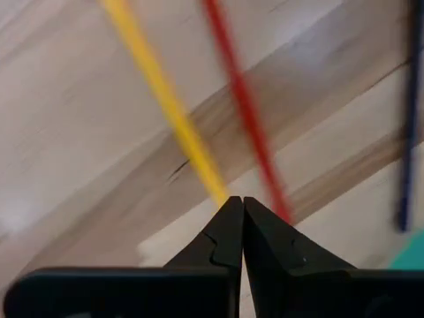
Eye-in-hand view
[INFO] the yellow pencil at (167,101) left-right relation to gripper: left
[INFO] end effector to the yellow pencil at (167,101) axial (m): 0.045
